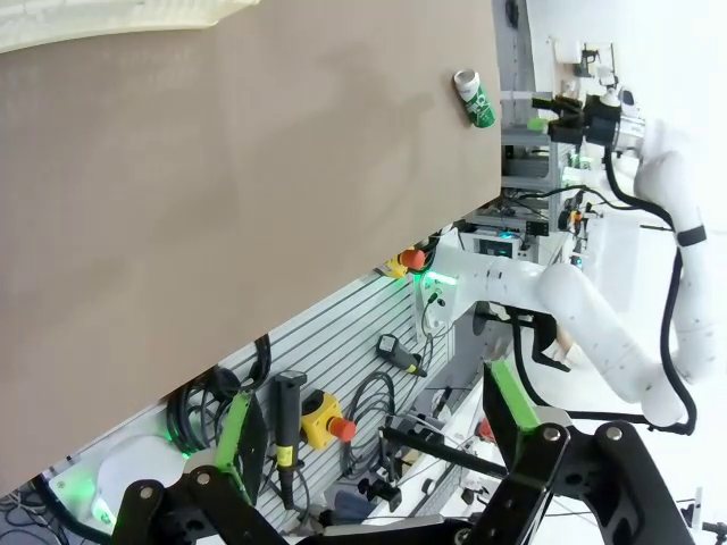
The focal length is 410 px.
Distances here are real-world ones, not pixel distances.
[INFO] distance between the spot at (558, 80) and the spot at (167, 284): 2.46 m.
[INFO] the spot at (558, 80) or the spot at (591, 181) in front: The spot at (558, 80).
[INFO] the spot at (397, 25) / the spot at (624, 23) distance: 3.95 m.
[INFO] camera range to the spot at (677, 457): 2.32 m.
[INFO] distance from the spot at (677, 457) to the spot at (241, 34): 3.62 m.
[INFO] the spot at (241, 34) compared to the spot at (624, 23), nearer: The spot at (241, 34).
[INFO] lens-to-spot at (397, 25) distance: 0.56 m.
